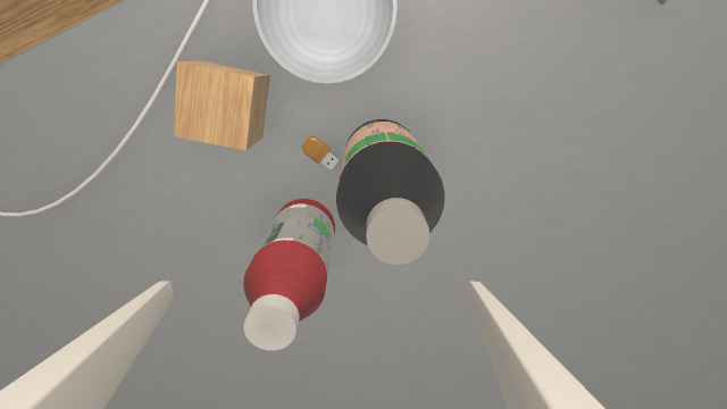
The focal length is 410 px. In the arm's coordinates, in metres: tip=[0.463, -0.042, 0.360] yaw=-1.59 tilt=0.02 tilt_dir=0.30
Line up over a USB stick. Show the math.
USB stick: pixel (319, 151)
Going straight down, the gripper lands at: (349, 132)
Error right in the image: about -0.026 m
Error up in the image: about -0.015 m
Image right, in the arm's axes = (cos(yaw), sin(yaw)) = (cos(-1.59), sin(-1.59)) = (-0.019, -1.000)
Image up, in the arm's axes = (-sin(yaw), cos(yaw)) = (1.000, -0.019)
Move = error right * image right + error up * image up = -0.026 * (-0.019, -1.000) + (-0.015) * (1.000, -0.019) = (-0.015, 0.026) m
Goal = tip + move = (0.463, -0.042) + (-0.015, 0.026) = (0.448, -0.016) m
Distance to move = sqrt((-0.015)^2 + 0.026^2) = 0.030 m
Lined up before moving (within 0.02 m)? 0.030 >= 0.02, so no
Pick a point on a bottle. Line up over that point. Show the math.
Bottle: pixel (389, 183)
Going straight down, the gripper lands at: (349, 132)
Error right in the image: about 0.025 m
Error up in the image: about -0.004 m
Image right, in the arm's axes = (cos(yaw), sin(yaw)) = (cos(-1.59), sin(-1.59)) = (-0.019, -1.000)
Image up, in the arm's axes = (-sin(yaw), cos(yaw)) = (1.000, -0.019)
Move = error right * image right + error up * image up = 0.025 * (-0.019, -1.000) + (-0.004) * (1.000, -0.019) = (-0.004, -0.025) m
Goal = tip + move = (0.463, -0.042) + (-0.004, -0.025) = (0.459, -0.067) m
Distance to move = sqrt((-0.004)^2 + (-0.025)^2) = 0.025 m
Lined up before moving (within 0.02 m)? 0.025 >= 0.02, so no
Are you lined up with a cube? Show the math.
Cube: pixel (219, 105)
Going straight down, the gripper lands at: (349, 132)
Error right in the image: about -0.092 m
Error up in the image: about 0.027 m
Image right, in the arm's axes = (cos(yaw), sin(yaw)) = (cos(-1.59), sin(-1.59)) = (-0.019, -1.000)
Image up, in the arm's axes = (-sin(yaw), cos(yaw)) = (1.000, -0.019)
Move = error right * image right + error up * image up = -0.092 * (-0.019, -1.000) + 0.027 * (1.000, -0.019) = (0.029, 0.091) m
Goal = tip + move = (0.463, -0.042) + (0.029, 0.091) = (0.492, 0.049) m
Distance to move = sqrt(0.029^2 + 0.091^2) = 0.096 m
Lined up (within 0.02 m)? 0.096 >= 0.02, so no
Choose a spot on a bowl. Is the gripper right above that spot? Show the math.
Bowl: pixel (325, 35)
Going straight down, the gripper lands at: (349, 132)
Error right in the image: about -0.018 m
Error up in the image: about 0.077 m
Image right, in the arm's axes = (cos(yaw), sin(yaw)) = (cos(-1.59), sin(-1.59)) = (-0.019, -1.000)
Image up, in the arm's axes = (-sin(yaw), cos(yaw)) = (1.000, -0.019)
Move = error right * image right + error up * image up = -0.018 * (-0.019, -1.000) + 0.077 * (1.000, -0.019) = (0.077, 0.017) m
Goal = tip + move = (0.463, -0.042) + (0.077, 0.017) = (0.540, -0.025) m
Distance to move = sqrt(0.077^2 + 0.017^2) = 0.079 m
Lined up (within 0.02 m)? 0.079 >= 0.02, so no
